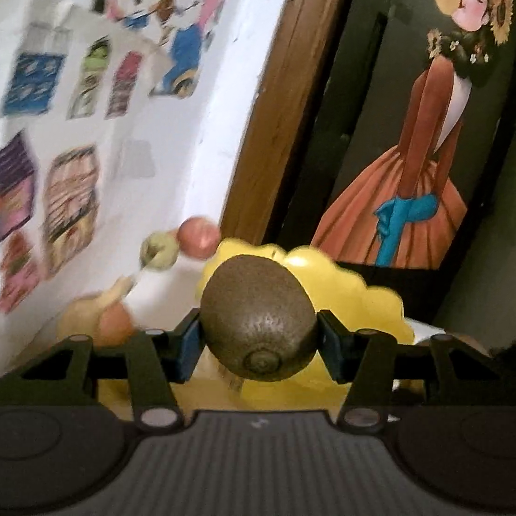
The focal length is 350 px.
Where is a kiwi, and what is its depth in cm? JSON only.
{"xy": [258, 318], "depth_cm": 12.5}
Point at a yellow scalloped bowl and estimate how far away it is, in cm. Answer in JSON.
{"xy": [336, 289], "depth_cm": 39.0}
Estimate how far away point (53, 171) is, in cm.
22.1
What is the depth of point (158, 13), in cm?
27.2
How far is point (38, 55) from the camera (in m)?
0.160
